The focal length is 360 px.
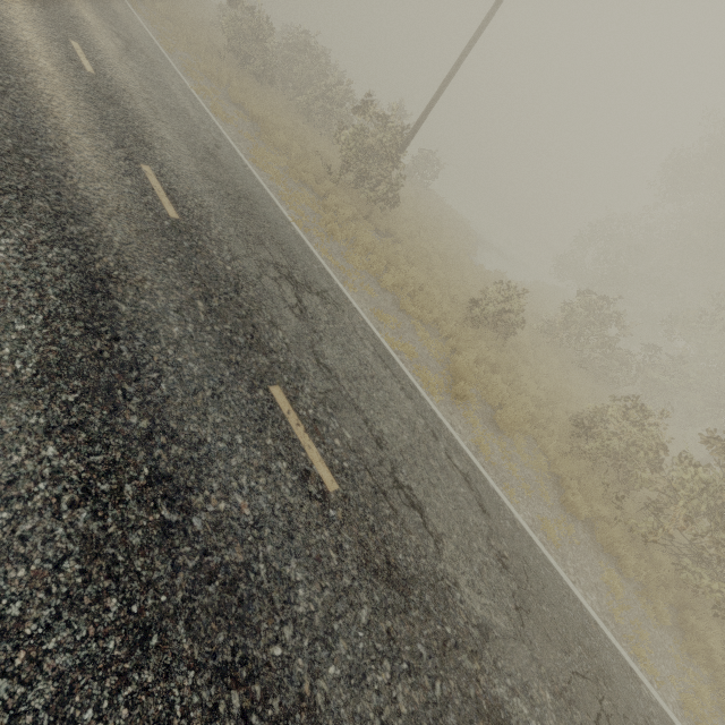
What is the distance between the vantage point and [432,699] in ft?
12.3

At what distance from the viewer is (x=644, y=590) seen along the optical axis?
779cm

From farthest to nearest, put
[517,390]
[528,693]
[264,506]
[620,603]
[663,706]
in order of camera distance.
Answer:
[517,390] > [620,603] > [663,706] > [528,693] > [264,506]

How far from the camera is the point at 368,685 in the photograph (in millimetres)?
3527

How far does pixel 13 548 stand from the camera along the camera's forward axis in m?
2.85

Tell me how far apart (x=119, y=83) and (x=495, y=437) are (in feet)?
43.6

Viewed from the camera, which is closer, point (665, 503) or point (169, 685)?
point (169, 685)

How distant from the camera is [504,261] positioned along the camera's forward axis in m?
30.4

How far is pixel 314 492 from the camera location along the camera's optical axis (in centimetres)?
461

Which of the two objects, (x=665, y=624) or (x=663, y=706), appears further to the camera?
(x=665, y=624)

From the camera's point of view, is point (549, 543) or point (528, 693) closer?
point (528, 693)

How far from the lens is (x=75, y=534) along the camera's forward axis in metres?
3.10

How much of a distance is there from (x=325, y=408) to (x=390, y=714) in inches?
141

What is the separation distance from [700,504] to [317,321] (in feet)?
30.0

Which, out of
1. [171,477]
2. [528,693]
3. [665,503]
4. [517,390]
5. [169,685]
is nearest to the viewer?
[169,685]

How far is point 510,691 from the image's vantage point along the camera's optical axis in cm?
432

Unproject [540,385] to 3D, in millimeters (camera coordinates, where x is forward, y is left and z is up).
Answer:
(13203, -6498, -846)

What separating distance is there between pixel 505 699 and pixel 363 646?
200cm

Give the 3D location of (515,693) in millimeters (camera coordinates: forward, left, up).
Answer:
(4340, -1838, -3967)

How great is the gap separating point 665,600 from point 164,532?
10.7 metres

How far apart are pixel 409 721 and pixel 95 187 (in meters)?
8.61

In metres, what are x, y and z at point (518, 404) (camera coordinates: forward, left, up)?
(9.91, -4.26, -1.16)

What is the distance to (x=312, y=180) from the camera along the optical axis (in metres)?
13.5
